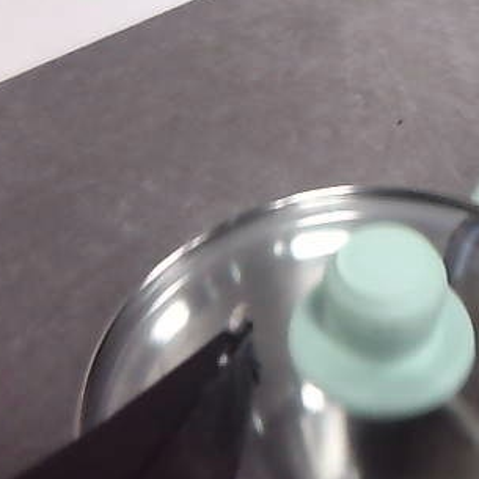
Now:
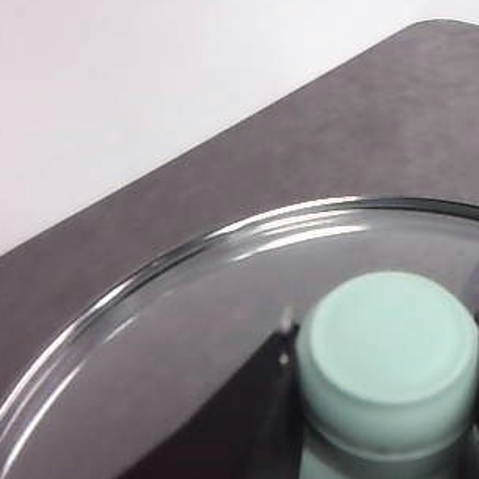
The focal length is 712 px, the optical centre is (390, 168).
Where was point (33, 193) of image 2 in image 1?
out of view
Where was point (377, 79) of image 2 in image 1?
out of view
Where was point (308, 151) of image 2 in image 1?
[240, 42]
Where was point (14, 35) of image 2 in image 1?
out of view
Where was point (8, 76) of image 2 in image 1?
out of view
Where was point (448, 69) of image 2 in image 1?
out of view
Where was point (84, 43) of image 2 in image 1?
out of view
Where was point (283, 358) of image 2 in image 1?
on the gripper
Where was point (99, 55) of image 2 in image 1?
out of view
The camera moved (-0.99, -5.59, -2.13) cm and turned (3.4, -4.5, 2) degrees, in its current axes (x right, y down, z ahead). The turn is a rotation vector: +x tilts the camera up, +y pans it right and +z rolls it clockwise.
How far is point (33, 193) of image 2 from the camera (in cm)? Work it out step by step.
Same point in image 1: out of view, so can't triangulate
Depth ≈ 58.0 cm
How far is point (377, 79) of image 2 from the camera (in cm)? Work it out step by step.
Same point in image 1: out of view, so can't triangulate
Depth ≈ 80.2 cm
